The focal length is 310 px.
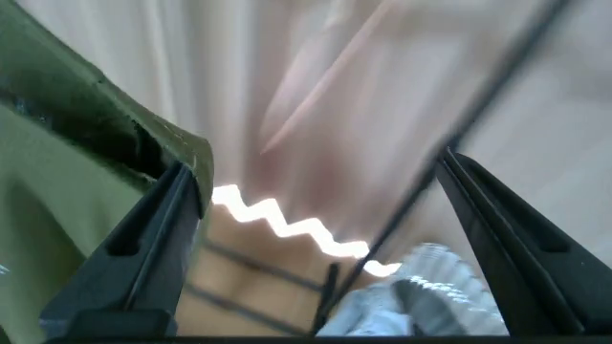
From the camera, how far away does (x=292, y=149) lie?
0.813 metres

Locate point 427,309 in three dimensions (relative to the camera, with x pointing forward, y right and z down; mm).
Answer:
(727, 292, 324)

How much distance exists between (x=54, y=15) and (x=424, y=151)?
0.876 meters

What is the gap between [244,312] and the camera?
35.92 inches

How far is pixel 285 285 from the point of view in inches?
38.21

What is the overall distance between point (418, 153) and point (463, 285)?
298 mm

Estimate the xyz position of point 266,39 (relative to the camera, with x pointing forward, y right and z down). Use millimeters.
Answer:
(594, -75, -258)

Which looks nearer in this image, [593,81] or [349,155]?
[593,81]

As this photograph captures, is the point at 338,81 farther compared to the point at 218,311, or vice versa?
the point at 218,311

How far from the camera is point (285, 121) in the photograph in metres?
0.746

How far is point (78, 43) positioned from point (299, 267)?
0.856m

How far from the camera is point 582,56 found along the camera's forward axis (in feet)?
1.552

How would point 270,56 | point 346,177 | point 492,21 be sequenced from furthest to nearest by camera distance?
point 346,177, point 270,56, point 492,21

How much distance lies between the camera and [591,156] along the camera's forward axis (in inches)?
23.23

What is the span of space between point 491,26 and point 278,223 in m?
0.822

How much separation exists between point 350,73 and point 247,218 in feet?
2.127

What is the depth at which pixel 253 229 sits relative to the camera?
1.052 meters

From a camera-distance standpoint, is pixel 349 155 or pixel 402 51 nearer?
pixel 402 51

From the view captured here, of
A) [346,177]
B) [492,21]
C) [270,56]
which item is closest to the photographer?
[492,21]

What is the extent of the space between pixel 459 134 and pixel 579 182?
0.929 feet

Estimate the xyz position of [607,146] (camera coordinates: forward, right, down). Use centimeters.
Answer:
(56.9, 56.7, -4.9)

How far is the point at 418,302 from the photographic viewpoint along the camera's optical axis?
29.29 inches

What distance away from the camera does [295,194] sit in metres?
0.954
